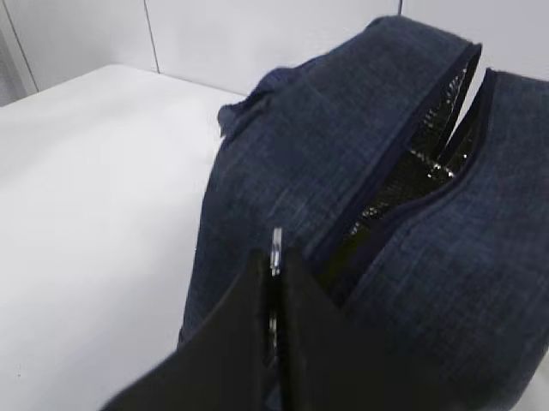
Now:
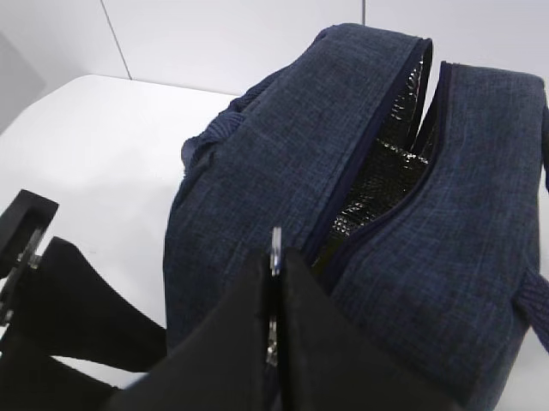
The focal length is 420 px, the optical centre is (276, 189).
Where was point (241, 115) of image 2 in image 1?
[298, 71]
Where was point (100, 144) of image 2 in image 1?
[123, 127]
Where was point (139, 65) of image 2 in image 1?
[170, 60]
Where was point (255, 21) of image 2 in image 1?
[292, 29]
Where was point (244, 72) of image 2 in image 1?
hidden
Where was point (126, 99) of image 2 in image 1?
[153, 90]
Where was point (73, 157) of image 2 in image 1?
[95, 136]
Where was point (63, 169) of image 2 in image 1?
[84, 145]
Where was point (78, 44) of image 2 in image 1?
[114, 33]
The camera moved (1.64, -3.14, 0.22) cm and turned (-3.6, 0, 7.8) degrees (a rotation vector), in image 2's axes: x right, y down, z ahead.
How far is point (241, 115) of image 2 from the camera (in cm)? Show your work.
In image 1: (298, 71)
Lens distortion: small
With the camera's turn undone = (298, 71) rotated by (3.6, 0, -7.8) degrees = (280, 40)
Parallax in y = 40 - 115 = -75 px
Pixels from centre = 40 - 189 = -149 px
Depth = (focal length × move down - pixels from centre × move ahead) / parallax = (420 × (-3.14) - (-149) × 0.22) / (-75) = (-1318.8 - (-32.78)) / (-75) = -1286.02 / (-75) = 17.1 cm
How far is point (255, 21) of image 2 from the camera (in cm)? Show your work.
In image 1: (292, 29)
Lens distortion: small
With the camera's turn undone = (292, 29) rotated by (3.6, 0, -7.8) degrees = (268, -3)
Parallax in y = -3 - 21 = -24 px
Pixels from centre = -3 - 189 = -192 px
Depth = (focal length × move down - pixels from centre × move ahead) / parallax = (420 × (-3.14) - (-192) × 0.22) / (-24) = (-1318.8 - (-42.24)) / (-24) = -1276.56 / (-24) = 53.2 cm
